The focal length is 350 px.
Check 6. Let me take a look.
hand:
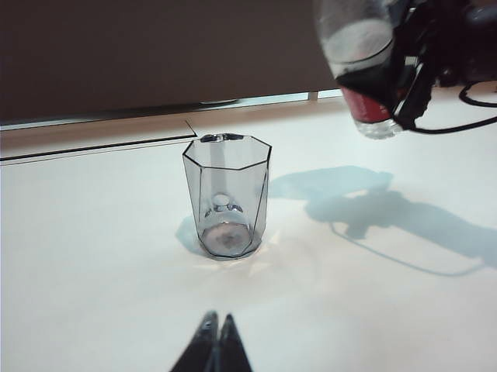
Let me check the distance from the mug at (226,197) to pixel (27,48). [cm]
Looks like 48.5 cm.
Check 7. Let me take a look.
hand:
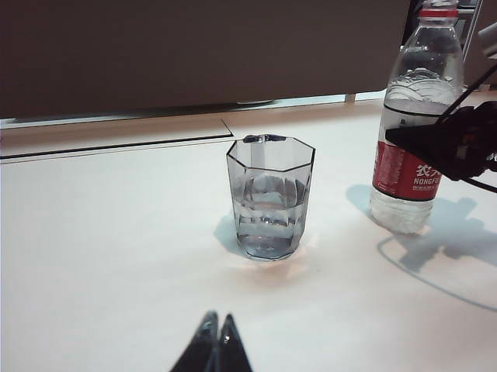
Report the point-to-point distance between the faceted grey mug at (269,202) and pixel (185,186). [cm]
It's about 19.3 cm.
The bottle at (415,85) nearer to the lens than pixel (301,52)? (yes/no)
Yes
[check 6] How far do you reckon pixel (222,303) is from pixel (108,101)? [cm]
They're about 50.2 cm apart.
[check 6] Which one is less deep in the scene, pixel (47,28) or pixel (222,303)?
Pixel (222,303) is closer.
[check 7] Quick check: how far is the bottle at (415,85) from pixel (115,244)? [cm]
Looks like 32.5 cm.
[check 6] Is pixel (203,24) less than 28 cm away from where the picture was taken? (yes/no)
No
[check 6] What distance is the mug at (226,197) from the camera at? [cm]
Somewhere near 30.3 cm.
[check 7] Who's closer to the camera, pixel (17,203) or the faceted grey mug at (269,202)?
The faceted grey mug at (269,202) is closer to the camera.
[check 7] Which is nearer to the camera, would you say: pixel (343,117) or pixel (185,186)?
Pixel (185,186) is closer.
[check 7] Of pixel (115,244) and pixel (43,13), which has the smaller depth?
Pixel (115,244), I think.
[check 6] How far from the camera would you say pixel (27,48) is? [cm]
Close to 56.4 cm.
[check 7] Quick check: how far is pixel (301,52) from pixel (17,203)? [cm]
roughly 54.9 cm
